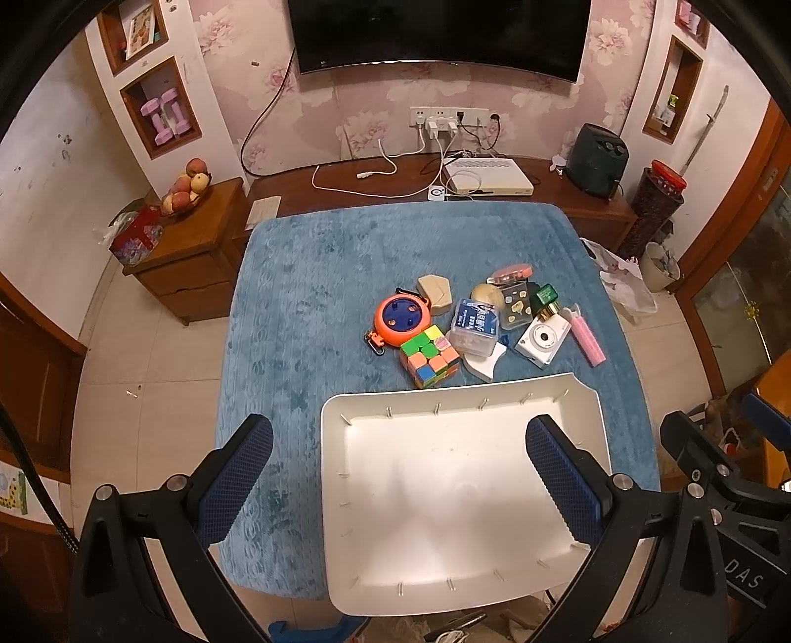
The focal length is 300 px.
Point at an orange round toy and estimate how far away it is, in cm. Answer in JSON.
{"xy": [402, 320], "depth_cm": 40.4}
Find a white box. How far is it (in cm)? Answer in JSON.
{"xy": [487, 177], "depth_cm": 100.8}
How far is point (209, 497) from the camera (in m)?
0.063
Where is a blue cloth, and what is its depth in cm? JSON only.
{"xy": [307, 277], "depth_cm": 48.3}
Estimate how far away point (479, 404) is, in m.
0.365
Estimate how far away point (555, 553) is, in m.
0.275
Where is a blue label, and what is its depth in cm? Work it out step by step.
Position in the image: (473, 328)
Opposite edges: (456, 312), (496, 321)
Apparent size = √((496 − 456)² + (321 − 312)²) = 41 px
True size ≈ 5.4 cm
Depth = focal length × true size / apparent size = 300 × 5.4 / 41 = 39.5 cm
